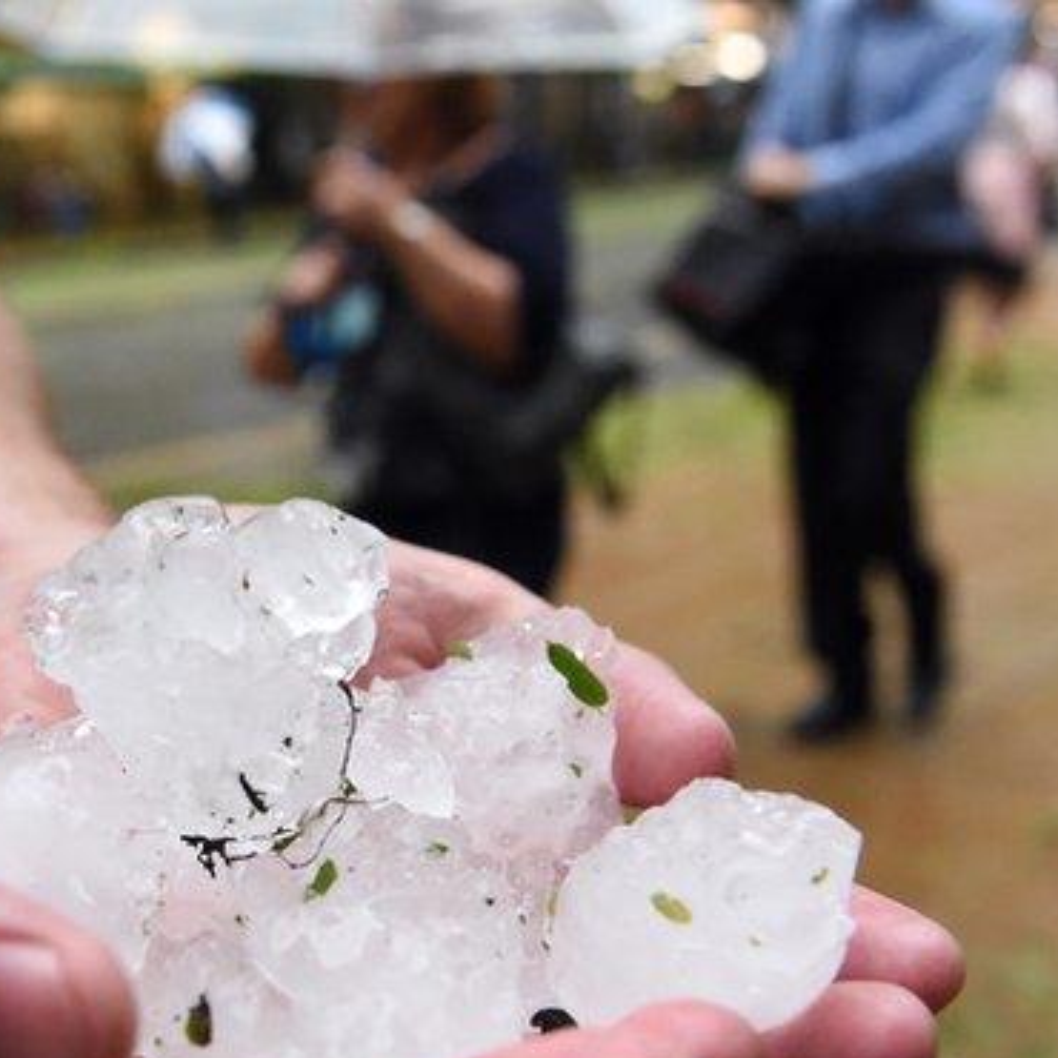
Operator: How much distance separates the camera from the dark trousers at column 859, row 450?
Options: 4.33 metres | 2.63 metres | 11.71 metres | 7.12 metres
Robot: 4.33 metres
